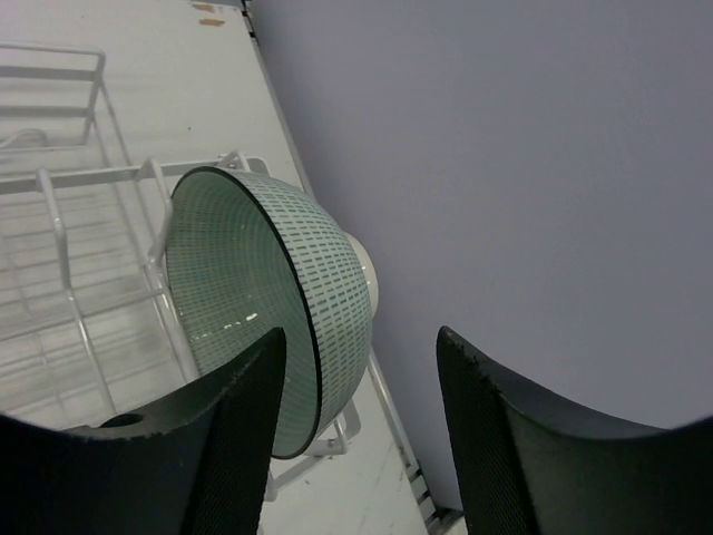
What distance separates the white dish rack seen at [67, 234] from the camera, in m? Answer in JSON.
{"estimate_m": 0.380}
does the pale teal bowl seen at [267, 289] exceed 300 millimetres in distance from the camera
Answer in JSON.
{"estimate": false}
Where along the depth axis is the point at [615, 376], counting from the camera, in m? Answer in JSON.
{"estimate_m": 0.374}
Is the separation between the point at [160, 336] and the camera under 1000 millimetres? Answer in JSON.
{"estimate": true}
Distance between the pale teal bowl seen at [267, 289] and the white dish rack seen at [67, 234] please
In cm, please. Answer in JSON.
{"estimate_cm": 29.0}
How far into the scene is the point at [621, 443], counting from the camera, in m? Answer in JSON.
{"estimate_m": 0.045}
